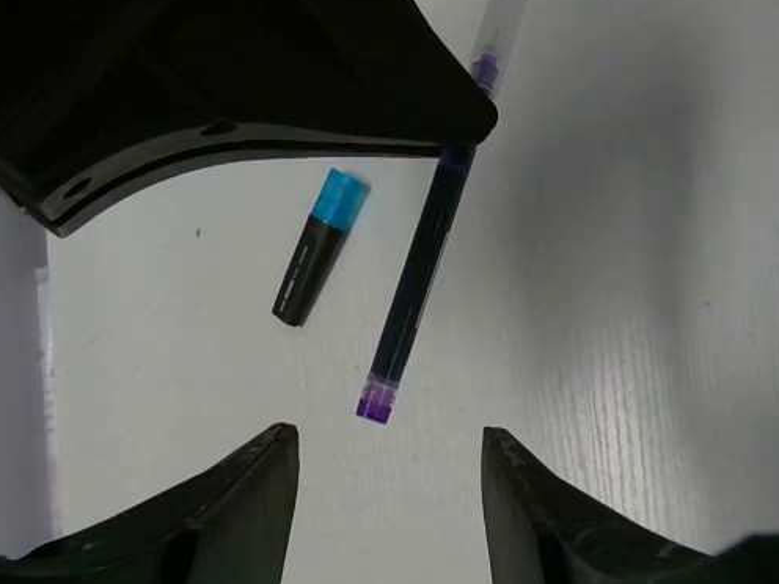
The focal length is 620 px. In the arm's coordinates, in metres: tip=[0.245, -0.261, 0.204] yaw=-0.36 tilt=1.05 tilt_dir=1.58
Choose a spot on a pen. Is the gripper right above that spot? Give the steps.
Pen: at (500, 29)
Where the gripper would land: (603, 422)
Gap right in the picture ≈ -0.052 m
Gap up in the picture ≈ 0.224 m
Picture right, in the arm's axes = (cos(yaw), sin(yaw)) = (cos(-0.36), sin(-0.36)) = (0.936, -0.352)
Picture up, in the arm's axes = (-sin(yaw), cos(yaw)) = (0.352, 0.936)
Move = gap right * picture right + gap up * picture up = -0.052 * (0.936, -0.352) + 0.224 * (0.352, 0.936) = (0.030, 0.228) m
New position = tip + move = (0.245, -0.261) + (0.030, 0.228) = (0.275, -0.033) m
Distance to move = sqrt(0.030^2 + 0.228^2) = 0.230 m
Lined up (within 0.02 m)? 0.230 >= 0.02, so no
